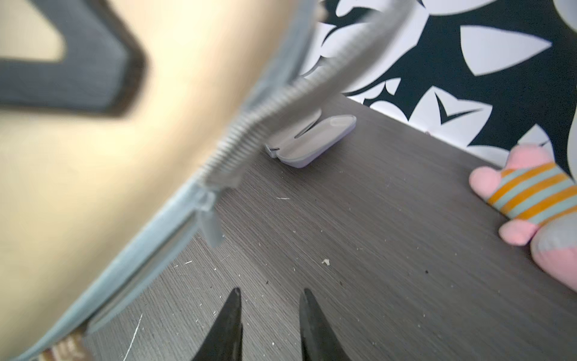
**Question:** How far is the spot at (360, 277) from me, looking through this camera in cm? Roughly is fine. Just the number.
**Answer:** 27

**Question:** Which of the spot at (102, 102) and the spot at (416, 28) is at the front, depth-wise?
**Answer:** spot at (102, 102)

**Question:** What distance separates the spot at (414, 27) from the camera in cm? Roughly is fine. Just the number.
**Answer:** 39

